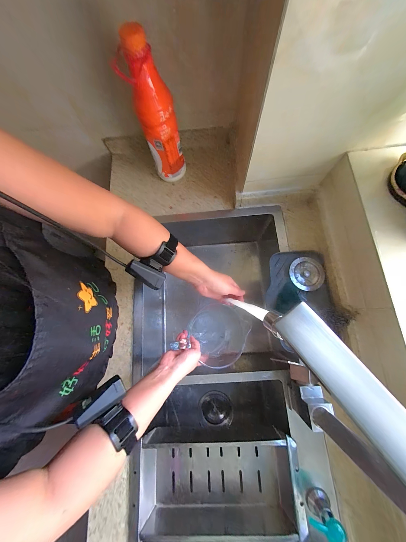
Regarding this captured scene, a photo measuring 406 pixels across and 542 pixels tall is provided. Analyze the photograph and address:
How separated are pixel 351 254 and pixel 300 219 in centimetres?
16.1

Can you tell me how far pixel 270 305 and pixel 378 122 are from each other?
1.371 ft

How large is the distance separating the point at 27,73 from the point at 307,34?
63.0cm

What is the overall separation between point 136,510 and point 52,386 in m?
0.370

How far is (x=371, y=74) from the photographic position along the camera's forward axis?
263 millimetres

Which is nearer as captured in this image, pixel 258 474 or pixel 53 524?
pixel 53 524

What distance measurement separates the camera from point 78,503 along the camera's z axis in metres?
0.214

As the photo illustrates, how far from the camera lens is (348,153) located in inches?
14.95

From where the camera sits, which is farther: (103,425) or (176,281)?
(176,281)

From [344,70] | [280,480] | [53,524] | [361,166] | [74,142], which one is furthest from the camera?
[74,142]

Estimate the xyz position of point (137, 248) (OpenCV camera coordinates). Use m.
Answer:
(-0.114, -0.039, 0.321)

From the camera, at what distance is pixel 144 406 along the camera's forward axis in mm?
298

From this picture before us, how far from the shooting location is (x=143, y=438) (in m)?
0.416

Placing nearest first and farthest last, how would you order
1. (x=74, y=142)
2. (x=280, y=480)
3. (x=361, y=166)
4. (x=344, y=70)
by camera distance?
(x=344, y=70) → (x=361, y=166) → (x=280, y=480) → (x=74, y=142)

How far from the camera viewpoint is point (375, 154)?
1.232ft

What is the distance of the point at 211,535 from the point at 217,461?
102 mm

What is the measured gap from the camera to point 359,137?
0.353 m

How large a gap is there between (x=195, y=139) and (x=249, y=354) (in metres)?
0.699

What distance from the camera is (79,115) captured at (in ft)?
1.733

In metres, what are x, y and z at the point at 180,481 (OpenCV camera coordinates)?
(-0.053, 0.501, 0.438)

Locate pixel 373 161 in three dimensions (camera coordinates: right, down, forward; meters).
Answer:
(0.345, -0.220, 0.370)

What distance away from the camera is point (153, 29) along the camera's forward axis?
0.392 metres

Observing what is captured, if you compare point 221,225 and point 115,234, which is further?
point 221,225
